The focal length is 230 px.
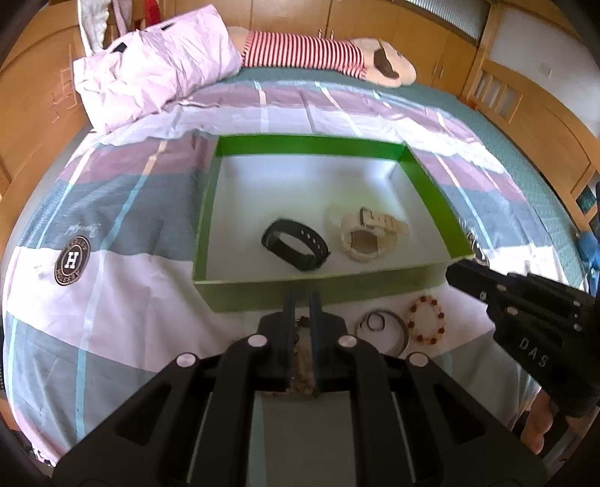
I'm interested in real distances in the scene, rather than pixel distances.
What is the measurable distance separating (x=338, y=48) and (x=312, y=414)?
1.154m

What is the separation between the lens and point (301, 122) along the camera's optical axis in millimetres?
454

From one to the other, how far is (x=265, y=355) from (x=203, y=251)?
0.138 meters

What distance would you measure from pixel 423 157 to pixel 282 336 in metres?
0.506

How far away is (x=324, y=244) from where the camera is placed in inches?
8.61

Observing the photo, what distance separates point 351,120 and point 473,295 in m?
0.500

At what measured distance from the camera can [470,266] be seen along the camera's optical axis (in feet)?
0.422

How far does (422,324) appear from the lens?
0.735 ft

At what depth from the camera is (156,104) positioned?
0.438 m

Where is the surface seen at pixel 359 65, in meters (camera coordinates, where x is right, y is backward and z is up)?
(0.255, -0.764, 0.746)

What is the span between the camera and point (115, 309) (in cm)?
18.6

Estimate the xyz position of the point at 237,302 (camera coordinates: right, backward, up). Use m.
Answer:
(-0.055, -0.191, -0.056)

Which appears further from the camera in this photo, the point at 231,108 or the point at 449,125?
the point at 449,125

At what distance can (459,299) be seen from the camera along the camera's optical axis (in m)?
0.247

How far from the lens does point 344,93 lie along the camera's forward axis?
0.602 meters

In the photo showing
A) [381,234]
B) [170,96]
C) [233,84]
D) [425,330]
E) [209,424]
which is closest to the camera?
[209,424]

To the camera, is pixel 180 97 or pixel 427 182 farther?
pixel 180 97
